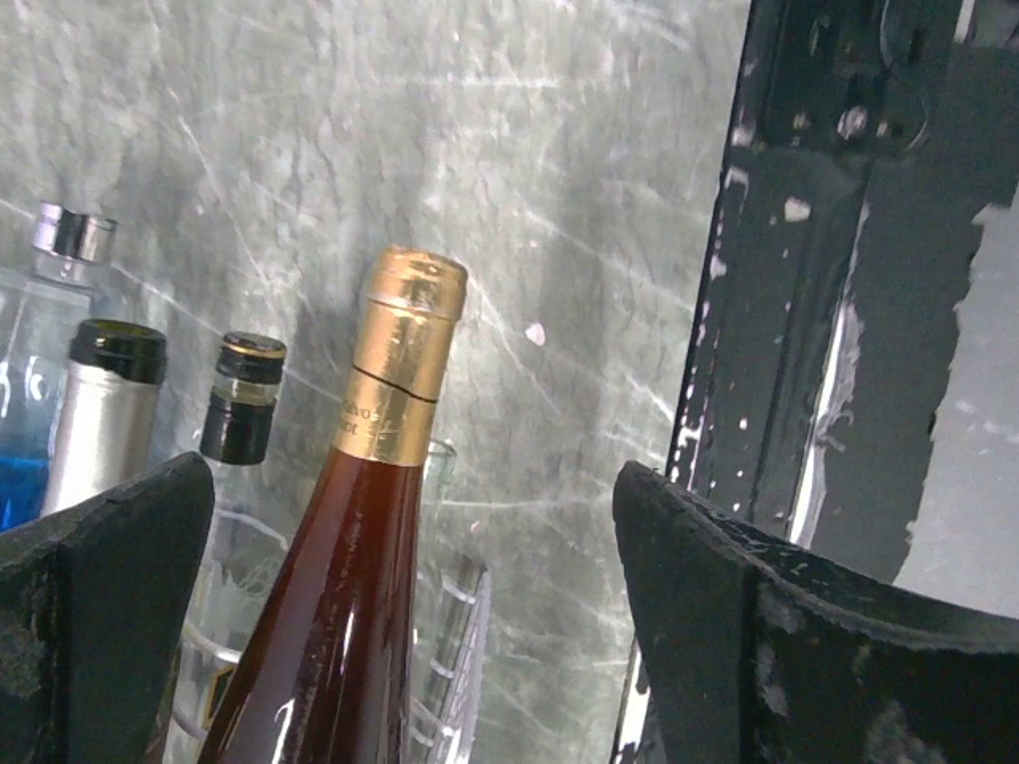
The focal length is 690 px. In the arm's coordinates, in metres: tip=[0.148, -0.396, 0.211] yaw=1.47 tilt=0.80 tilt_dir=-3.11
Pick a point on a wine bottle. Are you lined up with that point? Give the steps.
Wine bottle: at (400, 358)
Where the gripper would land if it went straight down: (479, 385)
Offset right in the picture ≈ -0.012 m
Offset up in the picture ≈ 0.020 m
Picture right, in the arm's axes = (cos(yaw), sin(yaw)) = (cos(1.47), sin(1.47)) = (0.101, 0.995)
Picture up, in the arm's axes = (-sin(yaw), cos(yaw)) = (-0.995, 0.101)
Move = offset right × picture right + offset up × picture up = -0.012 × (0.101, 0.995) + 0.020 × (-0.995, 0.101) = (-0.021, -0.010) m
Goal = tip + move = (0.148, -0.396) + (-0.021, -0.010) = (0.127, -0.406) m
Distance to move = √((-0.021)² + (-0.010)²) = 0.023 m
Lined up (within 0.02 m)? 0.023 ≥ 0.02, so no
